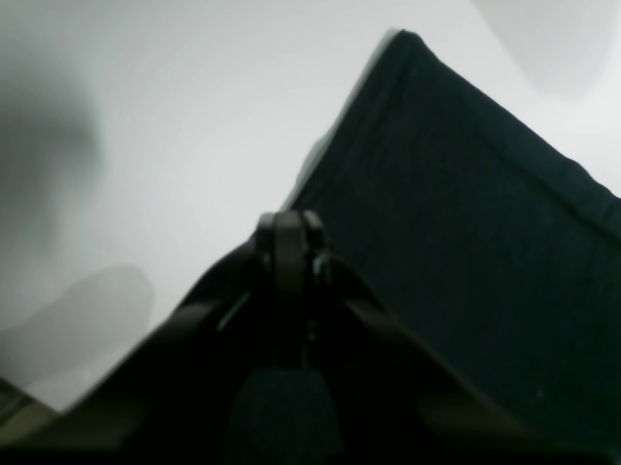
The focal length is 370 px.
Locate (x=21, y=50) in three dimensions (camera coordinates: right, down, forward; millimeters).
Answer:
(-183, -116, 218)

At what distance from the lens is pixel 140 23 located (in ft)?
0.810

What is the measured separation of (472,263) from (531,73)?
189 millimetres

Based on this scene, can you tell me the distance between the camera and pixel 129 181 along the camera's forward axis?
0.226m

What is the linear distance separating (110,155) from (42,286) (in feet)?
0.291

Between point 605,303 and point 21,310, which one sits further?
point 605,303

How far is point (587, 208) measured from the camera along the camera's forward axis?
311mm

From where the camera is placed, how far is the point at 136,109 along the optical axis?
0.234 metres

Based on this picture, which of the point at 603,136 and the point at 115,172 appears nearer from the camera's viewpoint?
the point at 115,172

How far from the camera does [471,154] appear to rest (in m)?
0.298

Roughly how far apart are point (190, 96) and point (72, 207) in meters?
0.106

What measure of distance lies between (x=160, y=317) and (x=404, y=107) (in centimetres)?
23.3

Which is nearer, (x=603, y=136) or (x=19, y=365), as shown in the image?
(x=19, y=365)

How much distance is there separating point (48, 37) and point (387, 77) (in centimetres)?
23.8

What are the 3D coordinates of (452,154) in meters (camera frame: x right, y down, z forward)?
(0.109, -0.060, 0.294)

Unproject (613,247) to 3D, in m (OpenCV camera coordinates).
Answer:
(0.242, 0.012, 0.307)

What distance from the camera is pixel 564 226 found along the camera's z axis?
0.993 ft

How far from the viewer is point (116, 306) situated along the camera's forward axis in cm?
20.8

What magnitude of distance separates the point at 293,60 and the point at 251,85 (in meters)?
0.040

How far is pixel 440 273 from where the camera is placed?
0.872 feet

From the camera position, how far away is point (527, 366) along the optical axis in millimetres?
265
